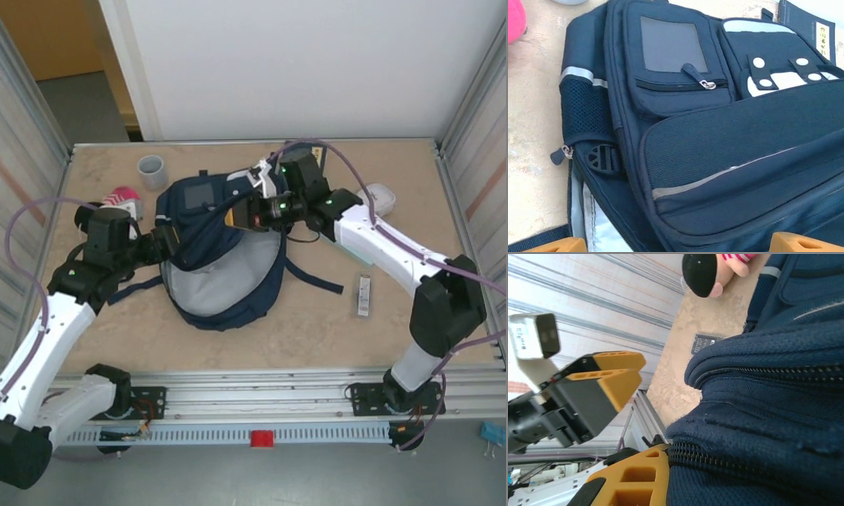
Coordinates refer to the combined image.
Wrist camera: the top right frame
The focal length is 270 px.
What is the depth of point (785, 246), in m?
0.081
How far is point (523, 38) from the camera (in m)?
0.315
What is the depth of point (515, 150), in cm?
27.3
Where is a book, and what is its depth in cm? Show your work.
Pixel: (805, 27)
Edge pixels: (779, 1), (834, 44)
Span in pixels = √((834 − 779)² + (44 − 1)²) = 70 px
Real span ≈ 14.3 cm
Depth = focal length × real span / span in pixels = 270 × 14.3 / 70 = 55.2 cm
